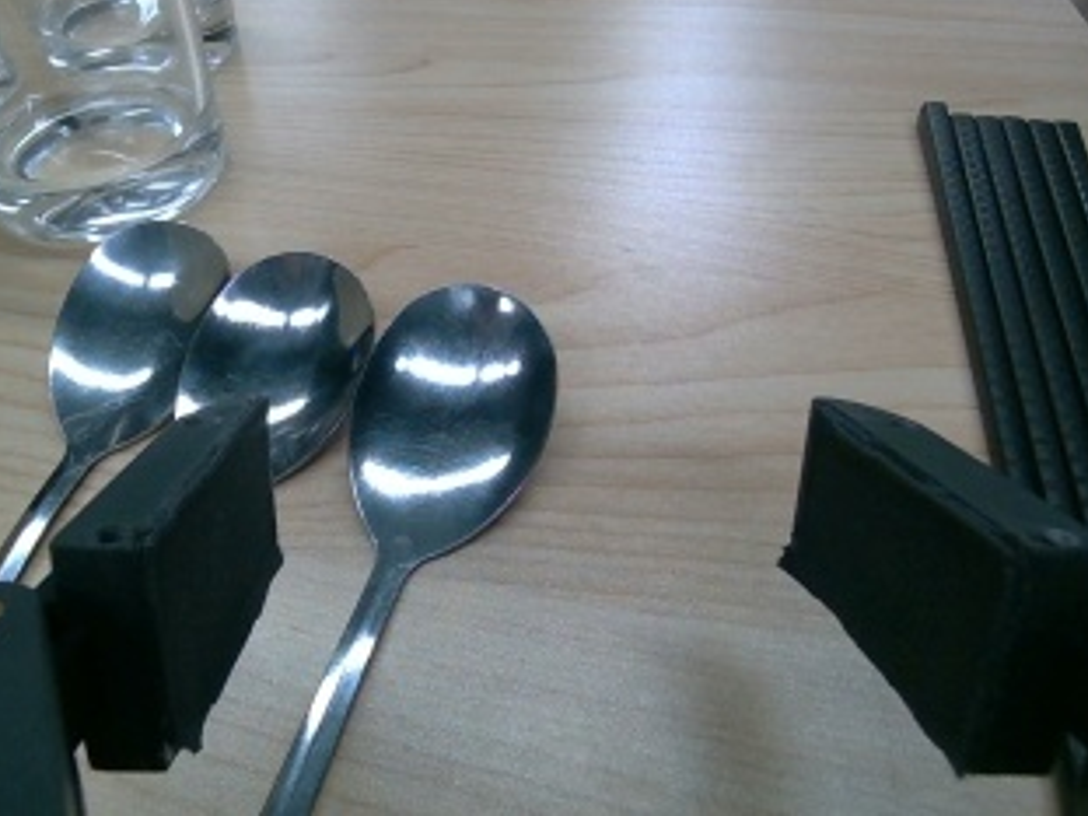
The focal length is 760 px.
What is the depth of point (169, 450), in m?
0.08
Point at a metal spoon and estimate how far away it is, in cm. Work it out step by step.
Pixel: (281, 341)
Opposite edges: (212, 310), (350, 399)
Span in the image = sqrt((350 - 212)**2 + (399 - 310)**2) = 164 px
Real span ~ 3.1 cm
Depth = focal length * real span / span in the image = 760 * 3.1 / 164 = 14.4 cm
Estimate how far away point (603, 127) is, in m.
0.22
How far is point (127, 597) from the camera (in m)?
0.06
